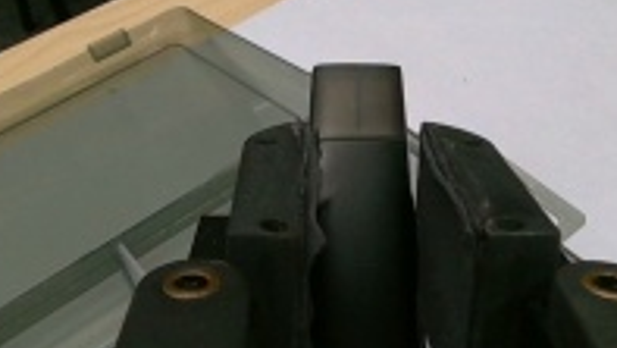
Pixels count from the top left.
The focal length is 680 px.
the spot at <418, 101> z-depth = 29.3 cm
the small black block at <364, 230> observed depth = 10.3 cm
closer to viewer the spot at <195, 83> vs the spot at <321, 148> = The spot at <321, 148>
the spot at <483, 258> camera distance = 7.7 cm
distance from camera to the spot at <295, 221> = 8.0 cm
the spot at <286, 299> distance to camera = 7.9 cm
